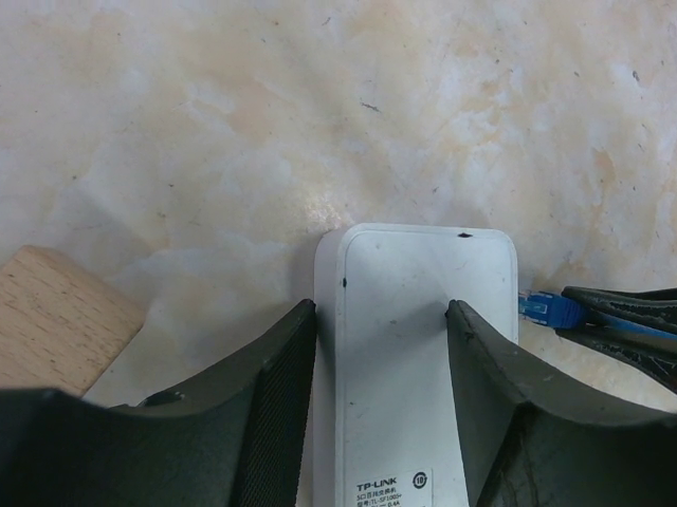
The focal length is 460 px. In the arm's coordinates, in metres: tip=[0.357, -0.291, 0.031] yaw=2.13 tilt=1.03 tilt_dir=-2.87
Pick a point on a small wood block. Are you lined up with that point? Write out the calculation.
Small wood block: at (37, 333)
Spot straight below the gripper: (382, 312)
Offset right in the picture ≈ -0.089 m
Offset up in the picture ≈ -0.003 m
Picture right, in the arm's axes = (cos(yaw), sin(yaw)) = (cos(2.13), sin(2.13)) = (-0.531, 0.848)
Picture up, in the arm's axes = (-sin(yaw), cos(yaw)) = (-0.848, -0.531)
Move = offset right · picture right + offset up · picture up = -0.089 · (-0.531, 0.848) + (-0.003) · (-0.848, -0.531) = (0.050, -0.074) m
Target = tip + move = (0.357, -0.291) + (0.050, -0.074) = (0.407, -0.365) m
Distance to move = √(0.050² + (-0.074)²) = 0.089 m
Lined up (within 0.02 m)? 0.089 ≥ 0.02, so no
